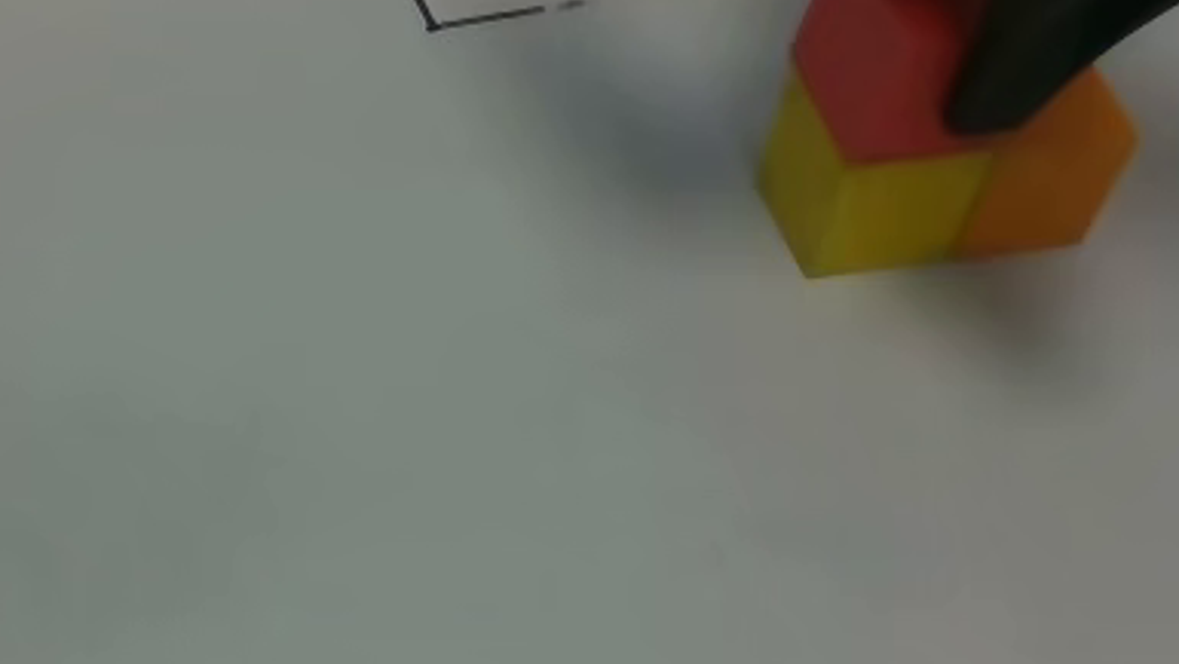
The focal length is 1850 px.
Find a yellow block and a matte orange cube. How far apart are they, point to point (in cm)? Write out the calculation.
Yellow block: pixel (895, 212), depth: about 46.1 cm
Matte orange cube: pixel (1058, 166), depth: about 45.7 cm
Difference in the image plane: about 3.9 cm
Depth difference = 46.1 - 45.7 = 0.4 cm
Distance = sqrt(difference in the image plane^2 + depth difference^2) = sqrt(3.9^2 + 0.4^2) = 3.9 cm
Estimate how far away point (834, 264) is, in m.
0.473
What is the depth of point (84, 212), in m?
0.480
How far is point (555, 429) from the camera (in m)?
0.439
